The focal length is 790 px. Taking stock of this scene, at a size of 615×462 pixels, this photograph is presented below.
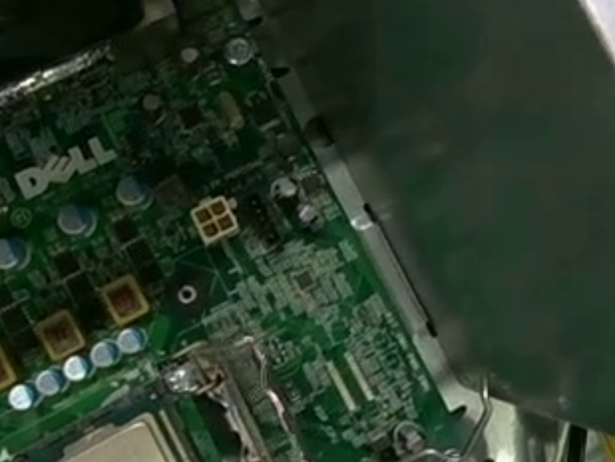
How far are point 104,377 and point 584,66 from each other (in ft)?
0.53

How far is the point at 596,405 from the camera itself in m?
0.14

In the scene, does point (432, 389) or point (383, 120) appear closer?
point (383, 120)

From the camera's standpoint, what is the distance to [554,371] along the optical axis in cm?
15.7

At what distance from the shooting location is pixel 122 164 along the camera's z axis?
222mm

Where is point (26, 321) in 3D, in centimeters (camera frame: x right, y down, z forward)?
(-7.4, 2.4, 21.5)

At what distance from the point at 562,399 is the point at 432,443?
0.229ft

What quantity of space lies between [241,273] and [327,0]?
82 mm

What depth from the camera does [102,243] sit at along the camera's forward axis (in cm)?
22.0

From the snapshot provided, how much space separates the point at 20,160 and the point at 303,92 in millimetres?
83

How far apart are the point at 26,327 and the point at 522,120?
0.15m

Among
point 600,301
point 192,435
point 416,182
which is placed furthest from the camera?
point 192,435

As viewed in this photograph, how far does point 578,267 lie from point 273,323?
114 mm

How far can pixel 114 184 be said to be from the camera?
22.1 cm

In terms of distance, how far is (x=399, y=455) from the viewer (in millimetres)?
221

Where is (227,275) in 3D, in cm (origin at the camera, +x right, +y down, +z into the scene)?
(-2.2, 1.2, 22.2)

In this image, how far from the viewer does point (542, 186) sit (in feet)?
0.40

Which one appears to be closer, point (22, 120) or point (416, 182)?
point (416, 182)

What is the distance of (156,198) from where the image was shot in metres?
0.22

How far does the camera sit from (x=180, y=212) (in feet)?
0.73

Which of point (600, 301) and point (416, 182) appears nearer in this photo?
point (600, 301)

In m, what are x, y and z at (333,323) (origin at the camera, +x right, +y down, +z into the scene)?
(0.008, 0.026, 0.224)

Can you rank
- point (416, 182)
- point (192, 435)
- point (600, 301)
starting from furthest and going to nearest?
1. point (192, 435)
2. point (416, 182)
3. point (600, 301)
